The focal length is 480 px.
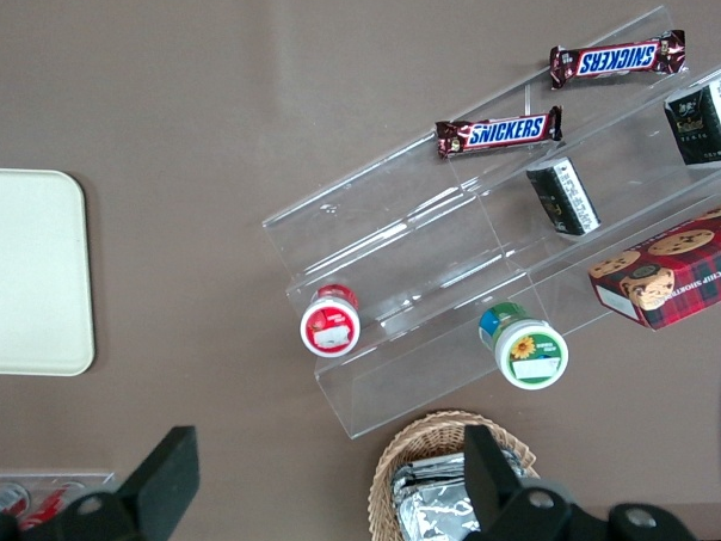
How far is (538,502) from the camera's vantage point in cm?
9.9

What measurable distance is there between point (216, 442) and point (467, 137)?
0.491m

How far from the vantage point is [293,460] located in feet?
2.057

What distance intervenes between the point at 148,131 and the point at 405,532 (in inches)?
21.65

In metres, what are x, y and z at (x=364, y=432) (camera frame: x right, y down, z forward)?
(0.005, 0.191, 0.558)

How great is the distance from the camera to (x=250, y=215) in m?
0.573

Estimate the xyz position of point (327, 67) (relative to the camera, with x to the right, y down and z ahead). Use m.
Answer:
(-0.038, -0.234, 0.546)

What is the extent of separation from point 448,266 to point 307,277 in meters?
0.173

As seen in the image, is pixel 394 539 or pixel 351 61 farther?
pixel 394 539

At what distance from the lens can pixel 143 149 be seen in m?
0.562

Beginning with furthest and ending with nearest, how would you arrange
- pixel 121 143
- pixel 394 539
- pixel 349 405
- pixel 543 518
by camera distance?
pixel 394 539, pixel 121 143, pixel 349 405, pixel 543 518

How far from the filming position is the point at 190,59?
0.544 meters

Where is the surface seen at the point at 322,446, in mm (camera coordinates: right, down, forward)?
(-49, 230, 624)

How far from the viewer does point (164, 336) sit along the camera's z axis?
1.972 feet

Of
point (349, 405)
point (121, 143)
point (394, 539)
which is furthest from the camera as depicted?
point (394, 539)

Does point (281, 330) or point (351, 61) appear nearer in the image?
point (351, 61)

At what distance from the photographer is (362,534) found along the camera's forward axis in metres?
0.644

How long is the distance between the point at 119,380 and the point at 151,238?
19.0 centimetres

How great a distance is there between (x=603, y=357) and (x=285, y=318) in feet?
1.328

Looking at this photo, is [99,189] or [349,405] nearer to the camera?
[349,405]

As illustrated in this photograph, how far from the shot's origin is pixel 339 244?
0.577 meters

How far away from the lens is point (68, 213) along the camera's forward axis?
57.4 centimetres

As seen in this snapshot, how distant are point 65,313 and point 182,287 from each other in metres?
0.149
